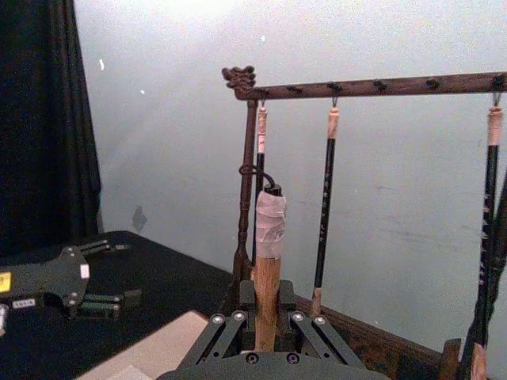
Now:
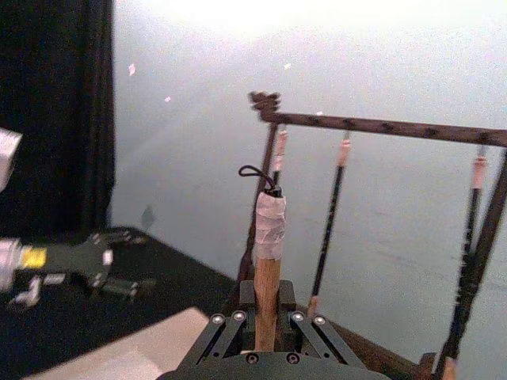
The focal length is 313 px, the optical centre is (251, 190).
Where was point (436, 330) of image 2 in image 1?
[454, 307]
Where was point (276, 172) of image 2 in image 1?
[261, 155]
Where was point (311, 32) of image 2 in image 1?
out of view
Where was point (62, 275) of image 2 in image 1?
[33, 299]
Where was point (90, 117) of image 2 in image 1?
[65, 121]
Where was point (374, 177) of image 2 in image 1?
[370, 149]
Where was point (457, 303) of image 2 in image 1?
[480, 281]
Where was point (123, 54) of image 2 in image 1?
[90, 49]
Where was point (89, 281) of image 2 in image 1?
[64, 301]
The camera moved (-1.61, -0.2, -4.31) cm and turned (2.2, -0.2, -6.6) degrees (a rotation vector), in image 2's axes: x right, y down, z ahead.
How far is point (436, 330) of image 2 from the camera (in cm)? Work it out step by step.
In image 1: (454, 307)
Lens distortion: small
Corrected for the turn = (454, 307) rotated by (-2.2, 0.2, 6.6) degrees = (443, 344)
Shift in y = 344 - 330 = 14 px
Pixels from centre = 344 - 190 = 154 px
Depth = (focal length * move down - pixels from centre * move ahead) / shift = (313 * (-0.2) - 154 * (-4.31)) / 14 = (-62.6 - (-663.74)) / 14 = 601.14 / 14 = 42.9 cm
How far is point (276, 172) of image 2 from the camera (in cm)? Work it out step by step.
In image 1: (261, 155)
Lens distortion: small
Corrected for the turn = (261, 155) rotated by (-2.2, 0.2, 6.6) degrees = (265, 169)
Shift in x = 265 - 276 = -11 px
Pixels from centre = 265 - 251 = 14 px
Depth = (focal length * move right - pixels from centre * move ahead) / shift = (313 * (-1.61) - 14 * (-4.31)) / (-11) = (-503.93 - (-60.34)) / (-11) = -443.59 / (-11) = 40.3 cm
